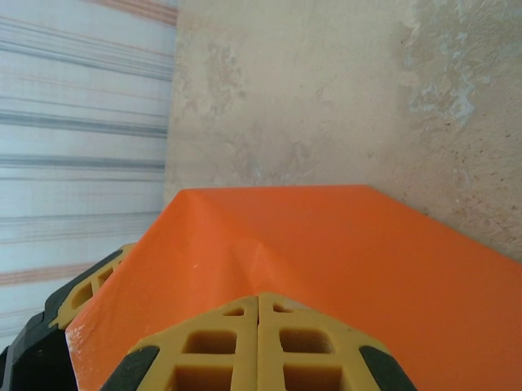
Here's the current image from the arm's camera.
axial distance tip to the paper at [326, 244] = 1.9 inches
sideways offset of the paper at [326, 244] from fingertips = right by 1.1 inches
